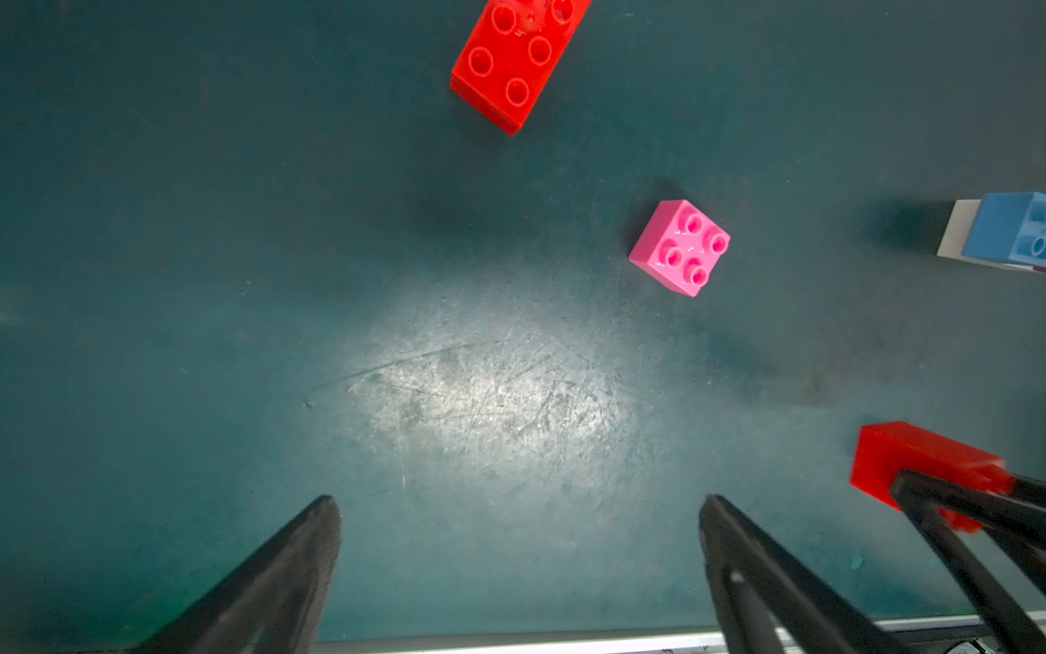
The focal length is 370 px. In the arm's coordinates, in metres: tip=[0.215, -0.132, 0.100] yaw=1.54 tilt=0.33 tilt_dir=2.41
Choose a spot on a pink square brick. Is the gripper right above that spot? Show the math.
Pink square brick: pixel (681, 246)
Going straight down, the gripper lands at: (480, 387)
Gap right in the image: about 0.091 m
Gap up in the image: about 0.064 m
Image right, in the arm's axes = (cos(yaw), sin(yaw)) = (cos(1.54), sin(1.54)) = (0.031, 1.000)
Image up, in the arm's axes = (-sin(yaw), cos(yaw)) = (-1.000, 0.031)
Move = gap right * image right + gap up * image up = 0.091 * (0.031, 1.000) + 0.064 * (-1.000, 0.031) = (-0.061, 0.093) m
Goal = tip + move = (0.215, -0.132) + (-0.061, 0.093) = (0.154, -0.039) m
Length of the move = sqrt((-0.061)^2 + 0.093^2) = 0.111 m
Lined up (within 0.02 m)? 0.111 >= 0.02, so no
